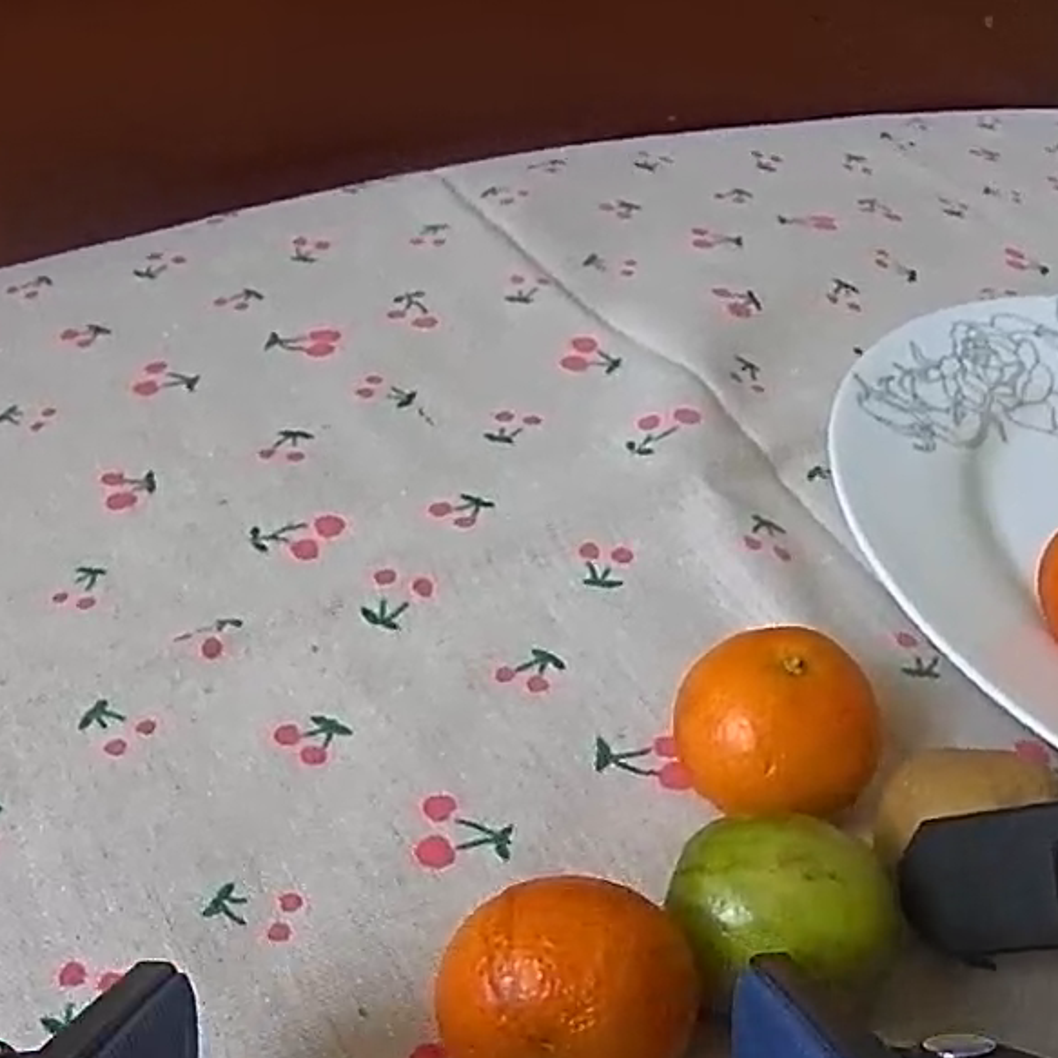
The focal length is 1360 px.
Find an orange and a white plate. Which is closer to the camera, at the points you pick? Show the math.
Orange: at (568, 989), depth ~ 15.8 cm
White plate: at (982, 423), depth ~ 28.2 cm
Comparison: 15.8 < 28.2
Closer: orange
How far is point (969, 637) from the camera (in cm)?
21.9
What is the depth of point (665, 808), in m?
0.21
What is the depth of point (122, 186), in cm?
38.4
